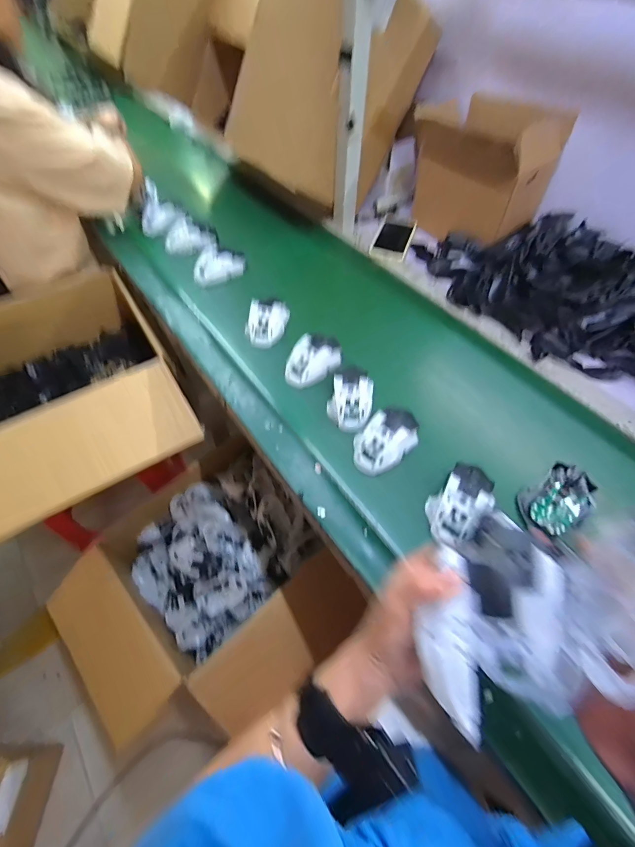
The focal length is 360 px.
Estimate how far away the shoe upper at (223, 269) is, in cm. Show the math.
Opposite edges: (194, 266), (246, 266)
True size ≈ 10.8 cm
Size in pixels = 246 − 194 = 52 px
Distance = focal length × true size / size in pixels = 360 × 10.8 / 52 = 74.8 cm
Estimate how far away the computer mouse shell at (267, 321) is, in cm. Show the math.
Opposite edges: (266, 300), (266, 349)
True size ≈ 8.7 cm
Size in pixels = 349 − 300 = 49 px
Distance = focal length × true size / size in pixels = 360 × 8.7 / 49 = 63.9 cm
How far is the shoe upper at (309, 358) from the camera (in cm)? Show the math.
Opposite edges: (286, 362), (341, 362)
True size ≈ 9.2 cm
Size in pixels = 341 − 286 = 55 px
Distance = focal length × true size / size in pixels = 360 × 9.2 / 55 = 60.2 cm
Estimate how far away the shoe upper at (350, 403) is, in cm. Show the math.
Opposite edges: (350, 365), (350, 433)
True size ≈ 10.2 cm
Size in pixels = 433 − 365 = 68 px
Distance = focal length × true size / size in pixels = 360 × 10.2 / 68 = 54.0 cm
